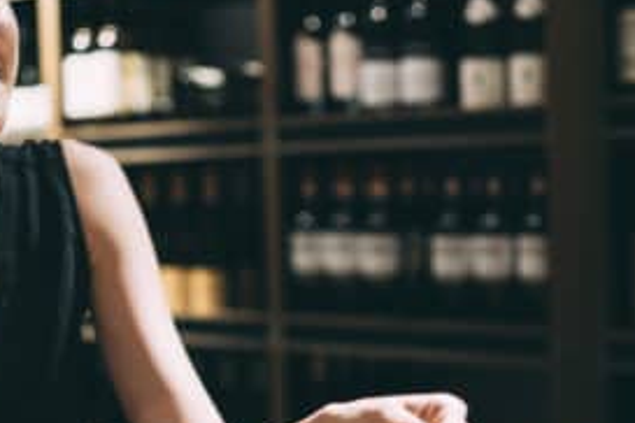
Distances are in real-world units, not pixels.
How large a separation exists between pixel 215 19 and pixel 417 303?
1068mm

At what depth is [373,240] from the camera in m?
2.79

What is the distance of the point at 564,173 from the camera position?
2.53 meters

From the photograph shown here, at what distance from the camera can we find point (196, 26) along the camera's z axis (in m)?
3.43

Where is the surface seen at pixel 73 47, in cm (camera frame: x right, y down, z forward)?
(-66, -44, 341)

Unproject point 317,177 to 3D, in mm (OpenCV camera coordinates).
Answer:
(0, -78, 2944)

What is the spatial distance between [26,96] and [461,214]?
130cm

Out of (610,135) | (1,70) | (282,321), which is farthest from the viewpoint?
(282,321)

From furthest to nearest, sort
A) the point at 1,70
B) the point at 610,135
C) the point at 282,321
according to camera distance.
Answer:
the point at 282,321
the point at 610,135
the point at 1,70

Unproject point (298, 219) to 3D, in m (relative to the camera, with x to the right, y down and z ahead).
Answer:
(-0.04, 0.02, 2.98)

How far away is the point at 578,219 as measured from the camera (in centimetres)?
252

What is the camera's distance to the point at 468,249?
2.66m

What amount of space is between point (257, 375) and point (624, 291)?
1.03 metres

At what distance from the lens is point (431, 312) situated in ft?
9.07

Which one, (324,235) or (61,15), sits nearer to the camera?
(324,235)

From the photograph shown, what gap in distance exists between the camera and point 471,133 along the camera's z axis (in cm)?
268

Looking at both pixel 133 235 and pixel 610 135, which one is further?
pixel 610 135

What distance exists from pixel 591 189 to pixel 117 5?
1.43m

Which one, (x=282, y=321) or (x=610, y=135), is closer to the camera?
(x=610, y=135)

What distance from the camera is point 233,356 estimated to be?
3.23 meters

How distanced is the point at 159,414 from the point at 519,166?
4.99 ft

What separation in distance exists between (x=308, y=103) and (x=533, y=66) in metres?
0.59

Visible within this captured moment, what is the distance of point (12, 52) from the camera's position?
1417mm
